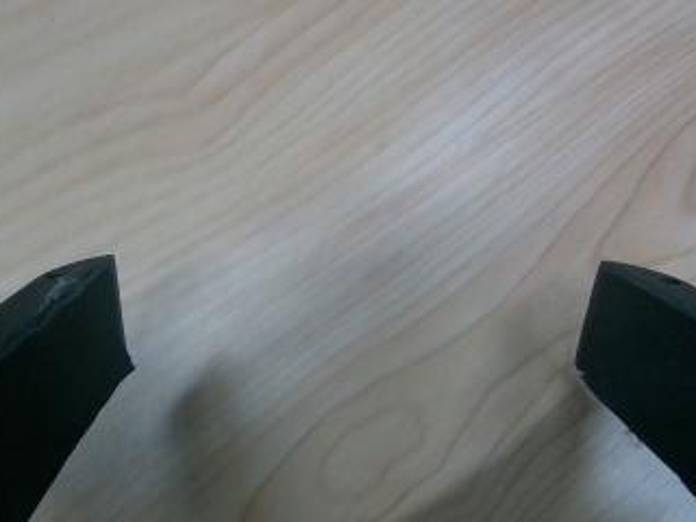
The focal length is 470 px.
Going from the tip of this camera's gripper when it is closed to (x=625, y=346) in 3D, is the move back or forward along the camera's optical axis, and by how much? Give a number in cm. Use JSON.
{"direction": "back", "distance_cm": 3.4}

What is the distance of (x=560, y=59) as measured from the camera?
0.143m

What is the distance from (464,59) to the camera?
0.146m

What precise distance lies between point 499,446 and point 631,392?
0.029 meters

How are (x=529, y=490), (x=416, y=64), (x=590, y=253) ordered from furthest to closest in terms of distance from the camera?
(x=416, y=64) > (x=590, y=253) > (x=529, y=490)

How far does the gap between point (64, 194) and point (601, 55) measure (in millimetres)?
163

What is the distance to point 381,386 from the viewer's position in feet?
0.342

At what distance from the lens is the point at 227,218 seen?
12.6 centimetres

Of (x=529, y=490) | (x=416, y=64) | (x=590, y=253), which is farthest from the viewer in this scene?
(x=416, y=64)

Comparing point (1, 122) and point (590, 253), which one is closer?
point (590, 253)

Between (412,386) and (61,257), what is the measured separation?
99 mm

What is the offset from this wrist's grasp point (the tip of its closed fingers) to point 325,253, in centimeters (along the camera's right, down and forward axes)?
(-0.6, -0.9, 0.6)

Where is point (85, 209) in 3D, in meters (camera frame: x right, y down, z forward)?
(-0.076, -0.015, 0.130)

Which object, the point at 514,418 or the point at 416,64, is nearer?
the point at 514,418

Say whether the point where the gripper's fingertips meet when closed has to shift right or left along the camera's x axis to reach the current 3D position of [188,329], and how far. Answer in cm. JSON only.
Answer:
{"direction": "left", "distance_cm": 3.9}

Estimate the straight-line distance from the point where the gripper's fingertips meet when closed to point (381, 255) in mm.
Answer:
13

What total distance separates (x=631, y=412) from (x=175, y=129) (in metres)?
0.133

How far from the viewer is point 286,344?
11.0 centimetres

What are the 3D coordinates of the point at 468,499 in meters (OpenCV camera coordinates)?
(0.023, 0.046, 0.094)

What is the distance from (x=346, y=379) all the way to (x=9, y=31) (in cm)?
18.4

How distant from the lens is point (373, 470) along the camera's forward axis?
0.097 metres

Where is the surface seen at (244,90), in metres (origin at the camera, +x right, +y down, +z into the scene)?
(-0.033, -0.054, 0.147)

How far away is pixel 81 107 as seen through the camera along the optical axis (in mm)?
148

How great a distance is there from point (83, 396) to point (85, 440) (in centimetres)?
3.9

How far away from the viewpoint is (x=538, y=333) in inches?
4.24

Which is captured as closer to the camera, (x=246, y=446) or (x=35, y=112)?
(x=246, y=446)

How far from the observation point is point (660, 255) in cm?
11.4
